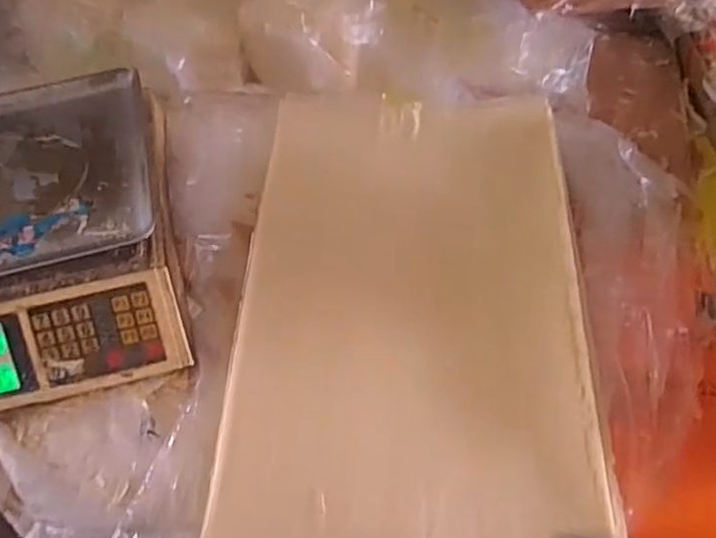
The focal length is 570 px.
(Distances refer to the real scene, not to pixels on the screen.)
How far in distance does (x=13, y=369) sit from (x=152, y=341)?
12.6 centimetres

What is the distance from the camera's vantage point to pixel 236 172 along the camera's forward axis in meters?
0.665

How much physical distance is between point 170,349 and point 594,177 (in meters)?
0.488

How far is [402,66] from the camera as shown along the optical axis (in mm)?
740

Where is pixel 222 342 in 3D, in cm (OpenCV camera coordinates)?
(-13.3, 7.1, 56.0)

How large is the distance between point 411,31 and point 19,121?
0.485 metres

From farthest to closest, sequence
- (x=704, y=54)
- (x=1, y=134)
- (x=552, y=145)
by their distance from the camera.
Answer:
(x=704, y=54) > (x=552, y=145) > (x=1, y=134)

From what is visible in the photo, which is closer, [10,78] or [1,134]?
[1,134]

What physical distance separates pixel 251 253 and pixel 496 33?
0.426m

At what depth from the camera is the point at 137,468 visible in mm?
499

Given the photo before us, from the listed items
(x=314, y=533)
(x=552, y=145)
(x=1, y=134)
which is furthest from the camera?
(x=552, y=145)

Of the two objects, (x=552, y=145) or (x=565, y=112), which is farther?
(x=565, y=112)

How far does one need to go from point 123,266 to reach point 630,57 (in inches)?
27.09

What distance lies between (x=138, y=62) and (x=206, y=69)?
0.290ft

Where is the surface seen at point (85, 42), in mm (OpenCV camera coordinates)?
(-325, -270, 664)

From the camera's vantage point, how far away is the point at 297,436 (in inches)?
20.10

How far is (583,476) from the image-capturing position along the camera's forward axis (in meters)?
0.492

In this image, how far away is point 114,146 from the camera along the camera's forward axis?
55.9 centimetres

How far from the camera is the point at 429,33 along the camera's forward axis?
0.745 m

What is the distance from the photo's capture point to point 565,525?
47.1 centimetres

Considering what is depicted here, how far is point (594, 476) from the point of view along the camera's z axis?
49.2 cm

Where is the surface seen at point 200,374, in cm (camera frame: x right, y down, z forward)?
(-14.8, 9.8, 53.6)

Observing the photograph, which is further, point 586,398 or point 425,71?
point 425,71
